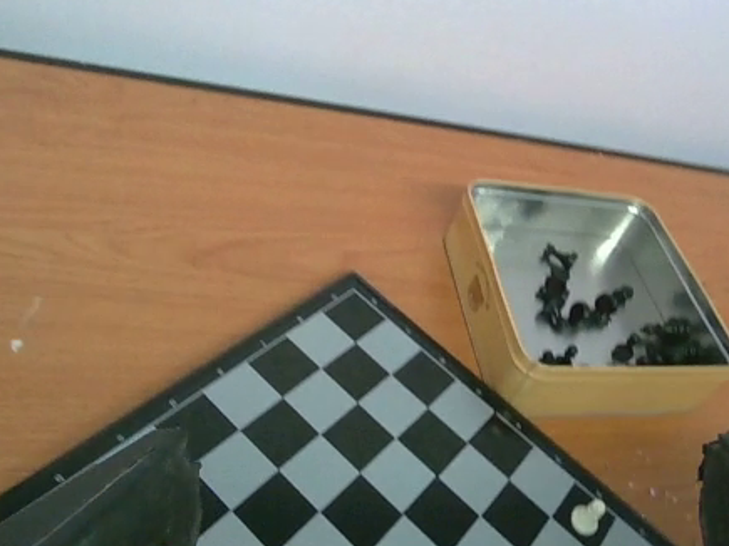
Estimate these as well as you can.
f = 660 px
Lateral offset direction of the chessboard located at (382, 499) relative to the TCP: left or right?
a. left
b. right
a
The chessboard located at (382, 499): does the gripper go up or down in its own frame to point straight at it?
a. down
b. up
a
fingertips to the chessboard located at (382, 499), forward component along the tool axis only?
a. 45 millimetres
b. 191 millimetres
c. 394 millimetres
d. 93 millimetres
b
